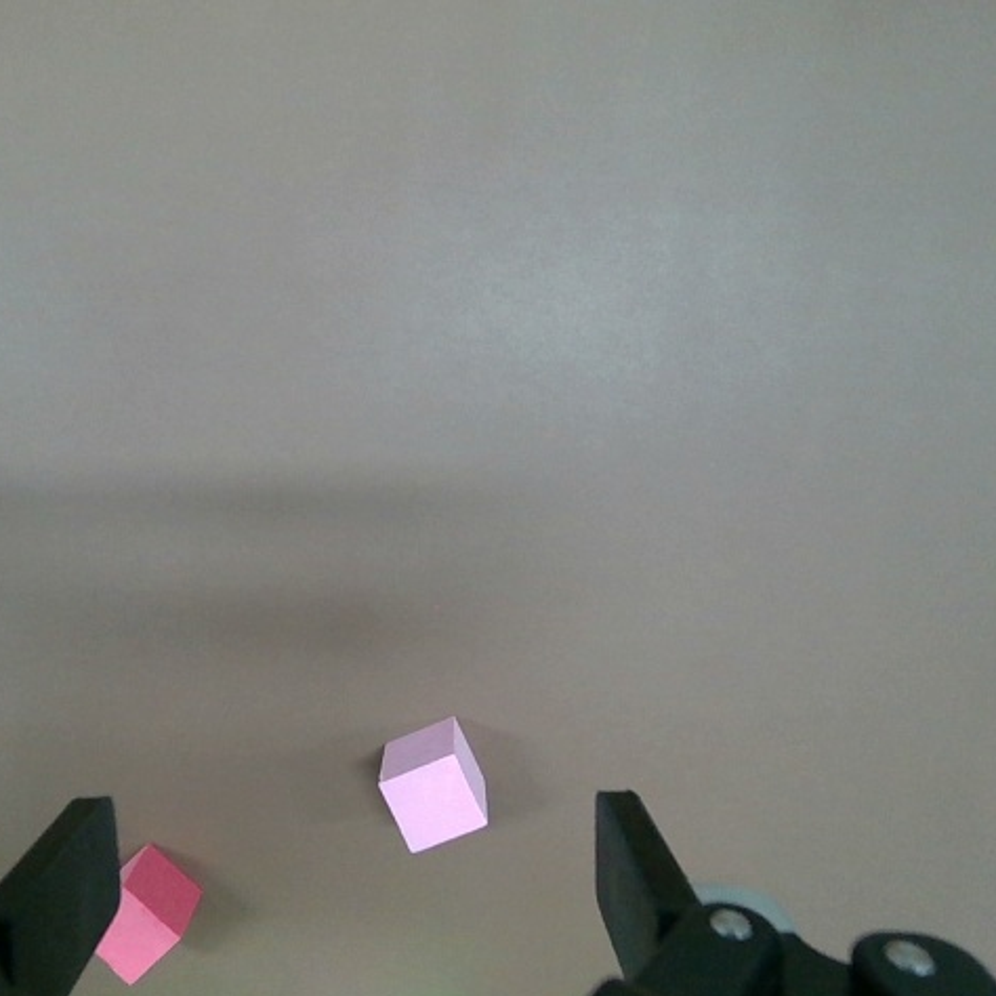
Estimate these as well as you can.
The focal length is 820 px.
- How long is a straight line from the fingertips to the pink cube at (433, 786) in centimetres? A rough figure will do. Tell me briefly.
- 43 centimeters from the fingertips.
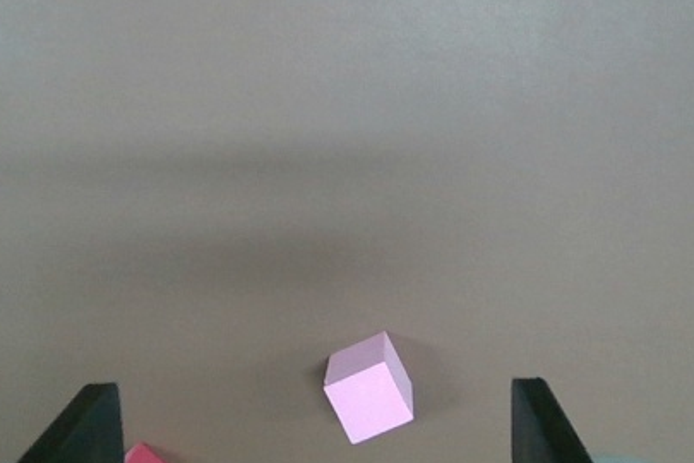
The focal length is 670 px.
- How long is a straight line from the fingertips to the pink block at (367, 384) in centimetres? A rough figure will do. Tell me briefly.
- 44 centimeters from the fingertips.
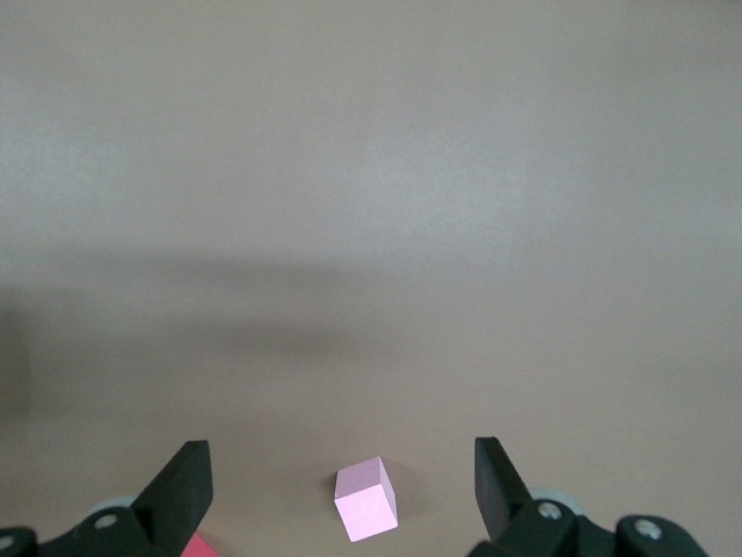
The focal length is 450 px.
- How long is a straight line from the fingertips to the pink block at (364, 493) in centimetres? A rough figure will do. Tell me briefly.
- 41 centimeters from the fingertips.
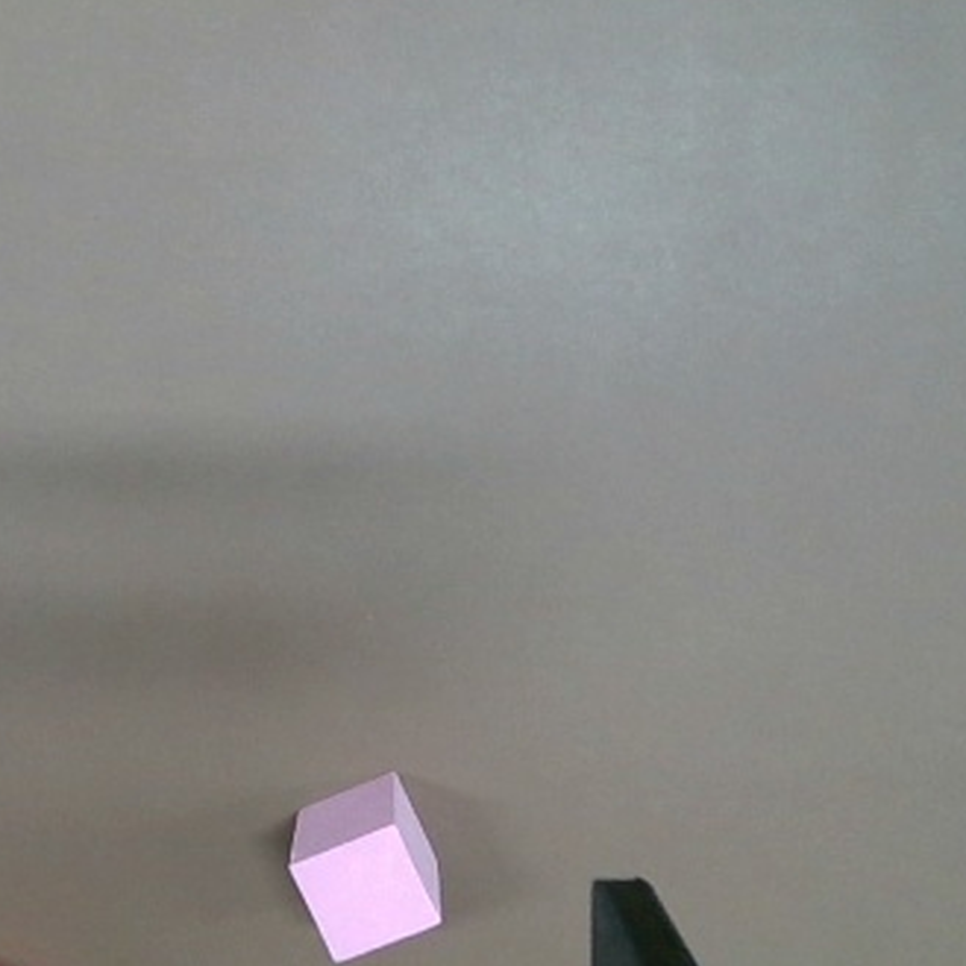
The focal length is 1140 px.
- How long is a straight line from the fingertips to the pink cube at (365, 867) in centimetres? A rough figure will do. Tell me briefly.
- 43 centimeters from the fingertips.
